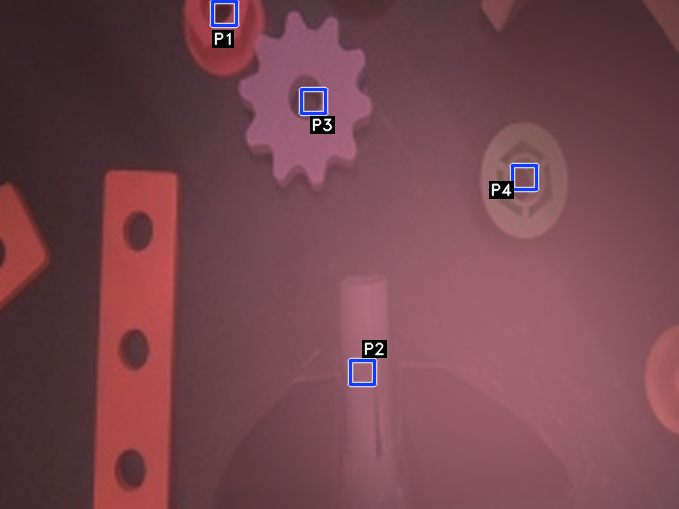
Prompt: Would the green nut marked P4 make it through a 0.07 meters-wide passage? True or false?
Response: true

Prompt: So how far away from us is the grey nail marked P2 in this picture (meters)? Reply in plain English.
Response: The grey nail marked P2 is at a depth of 0.119 meters.

